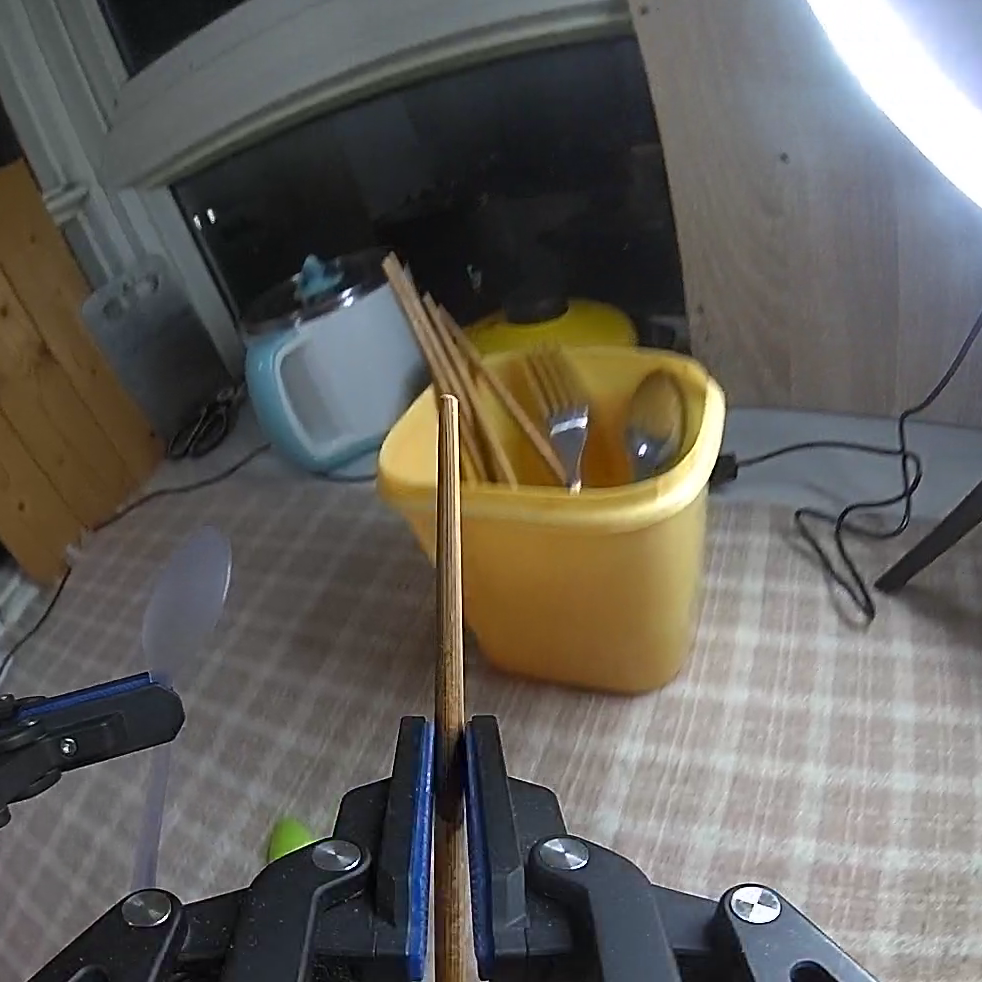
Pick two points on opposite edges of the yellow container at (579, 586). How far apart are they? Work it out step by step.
Actual size ≈ 17.2 cm
Opposite edges: (562, 683), (608, 347)
Size in the image = √((608 - 562)² + (683 - 347)²) = 339 px
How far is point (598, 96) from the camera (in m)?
0.403
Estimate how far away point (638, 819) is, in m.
0.259
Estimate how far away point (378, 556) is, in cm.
44.6
